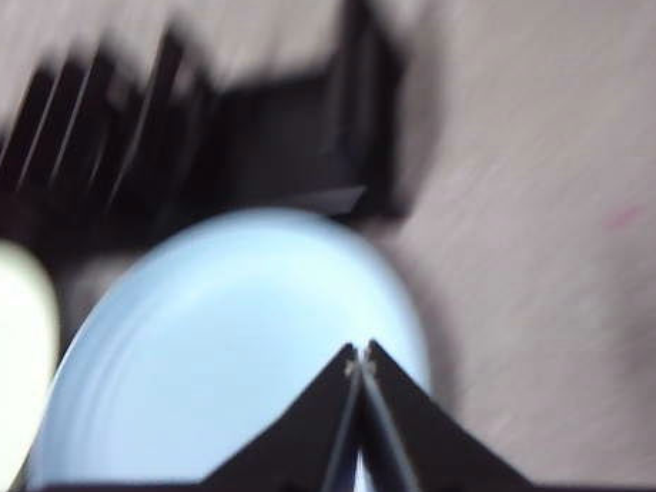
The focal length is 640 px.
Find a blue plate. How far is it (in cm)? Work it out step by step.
Pixel: (223, 323)
Edge pixels: (46, 412), (393, 275)
Size in pixels = sqrt((393 - 46)**2 + (412 - 275)**2) = 373 px
Real size ~ 19.2 cm
Distance = focal length * real size / size in pixels = 640 * 19.2 / 373 = 32.9 cm
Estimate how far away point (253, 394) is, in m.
0.317
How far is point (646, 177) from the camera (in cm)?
29.2
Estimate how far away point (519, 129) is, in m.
0.330
